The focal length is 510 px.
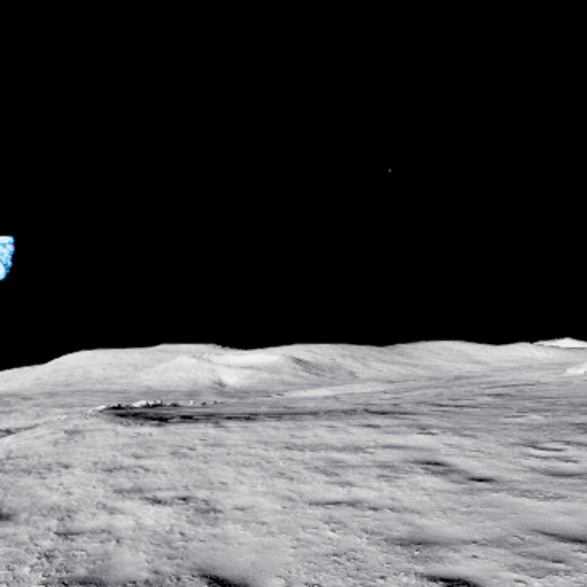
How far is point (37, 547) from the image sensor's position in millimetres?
6915

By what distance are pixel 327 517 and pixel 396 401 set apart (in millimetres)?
16266

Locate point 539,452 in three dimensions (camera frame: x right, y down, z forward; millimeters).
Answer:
(4682, 3250, 10611)

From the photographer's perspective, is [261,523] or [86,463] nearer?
[261,523]

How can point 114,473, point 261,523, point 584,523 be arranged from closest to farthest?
point 584,523 < point 261,523 < point 114,473

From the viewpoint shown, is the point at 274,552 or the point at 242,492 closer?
the point at 274,552

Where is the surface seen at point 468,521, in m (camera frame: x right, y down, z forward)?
(2.30, 3.17, 7.11)

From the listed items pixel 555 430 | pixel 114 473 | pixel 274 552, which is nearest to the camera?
pixel 274 552

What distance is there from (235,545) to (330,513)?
176 cm

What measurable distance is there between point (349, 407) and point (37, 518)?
14.4m

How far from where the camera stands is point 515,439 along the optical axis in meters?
11.7

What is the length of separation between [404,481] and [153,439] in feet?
27.0

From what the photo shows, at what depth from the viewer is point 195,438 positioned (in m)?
14.4

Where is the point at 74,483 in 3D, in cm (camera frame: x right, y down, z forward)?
(-494, 438, 1062)

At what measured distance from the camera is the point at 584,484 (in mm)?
8425

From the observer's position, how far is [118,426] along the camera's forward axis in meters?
17.6

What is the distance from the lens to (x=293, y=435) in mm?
13752

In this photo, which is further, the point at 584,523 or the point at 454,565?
the point at 584,523

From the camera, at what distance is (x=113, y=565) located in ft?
20.0

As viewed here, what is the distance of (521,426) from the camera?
1327cm

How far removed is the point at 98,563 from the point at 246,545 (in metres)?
1.98

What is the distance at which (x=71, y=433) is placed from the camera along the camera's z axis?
17381 mm

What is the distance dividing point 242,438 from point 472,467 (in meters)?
6.22
